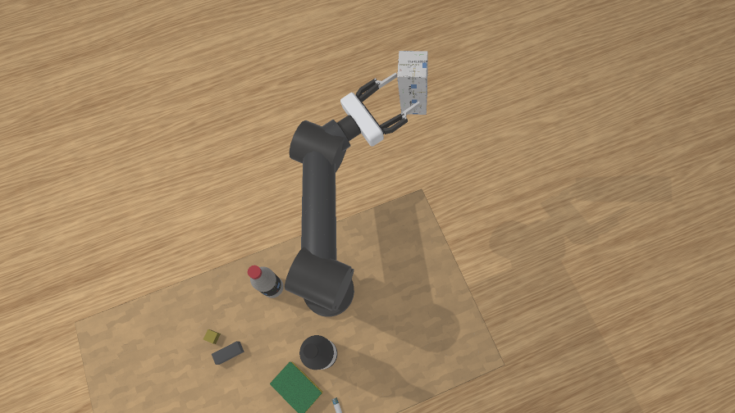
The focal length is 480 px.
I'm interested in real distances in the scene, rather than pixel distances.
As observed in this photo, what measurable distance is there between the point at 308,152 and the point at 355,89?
127.8cm

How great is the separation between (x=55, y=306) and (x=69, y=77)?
1140 mm

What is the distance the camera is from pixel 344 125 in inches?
46.76

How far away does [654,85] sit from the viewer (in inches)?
93.29

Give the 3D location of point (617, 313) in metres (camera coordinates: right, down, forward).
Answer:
(1.059, 0.454, 2.017)

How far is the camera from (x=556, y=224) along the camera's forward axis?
2142 millimetres

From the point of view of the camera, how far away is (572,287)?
2052 mm

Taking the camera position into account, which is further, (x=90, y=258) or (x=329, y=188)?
(x=90, y=258)

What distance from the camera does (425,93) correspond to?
3.902ft

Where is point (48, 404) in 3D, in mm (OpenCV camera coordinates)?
(-1274, 792, 1901)

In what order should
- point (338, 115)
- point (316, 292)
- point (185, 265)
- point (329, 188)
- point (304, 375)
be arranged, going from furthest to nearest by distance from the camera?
point (338, 115) → point (185, 265) → point (304, 375) → point (329, 188) → point (316, 292)

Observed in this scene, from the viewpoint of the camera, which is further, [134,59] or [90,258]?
[134,59]

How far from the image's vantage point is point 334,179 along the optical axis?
1.16 meters

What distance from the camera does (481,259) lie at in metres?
2.09

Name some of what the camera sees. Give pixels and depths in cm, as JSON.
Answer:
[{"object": "bottle", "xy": [318, 352], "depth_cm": 100.2}, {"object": "cube", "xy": [212, 336], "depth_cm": 124.8}, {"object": "block", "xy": [227, 352], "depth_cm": 123.1}, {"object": "sponge", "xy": [296, 388], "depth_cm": 119.9}]

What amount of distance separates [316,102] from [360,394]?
1.51 meters

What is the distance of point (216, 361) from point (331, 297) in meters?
0.43

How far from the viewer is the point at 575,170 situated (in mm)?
2225
